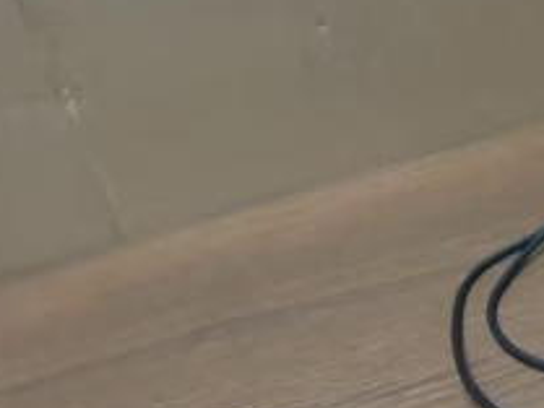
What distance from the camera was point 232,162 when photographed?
2.105 feet

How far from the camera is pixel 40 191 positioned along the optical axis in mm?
656

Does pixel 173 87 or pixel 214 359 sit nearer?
pixel 214 359

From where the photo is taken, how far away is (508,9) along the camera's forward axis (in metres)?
0.588

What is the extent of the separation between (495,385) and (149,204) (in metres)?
0.349

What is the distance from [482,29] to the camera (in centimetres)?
59.4

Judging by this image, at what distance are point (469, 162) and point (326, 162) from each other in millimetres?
108

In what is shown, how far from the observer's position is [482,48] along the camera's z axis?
0.600m

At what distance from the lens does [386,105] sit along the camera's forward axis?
620mm

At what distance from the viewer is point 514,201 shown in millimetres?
525

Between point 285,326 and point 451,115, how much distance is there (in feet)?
0.757

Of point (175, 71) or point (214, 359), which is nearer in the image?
point (214, 359)

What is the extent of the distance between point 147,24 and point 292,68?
10.6cm

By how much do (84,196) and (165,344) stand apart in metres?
0.188

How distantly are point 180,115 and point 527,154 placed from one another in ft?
0.823

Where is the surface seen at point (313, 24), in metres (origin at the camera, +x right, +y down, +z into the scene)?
(0.031, -0.127, 0.597)

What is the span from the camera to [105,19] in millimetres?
602

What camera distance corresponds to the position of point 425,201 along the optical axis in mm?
567

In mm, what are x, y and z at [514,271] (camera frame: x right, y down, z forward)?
(133, 37, 453)

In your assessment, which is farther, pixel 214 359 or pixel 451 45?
pixel 451 45

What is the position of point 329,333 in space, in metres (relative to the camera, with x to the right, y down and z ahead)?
(0.033, 0.071, 0.463)
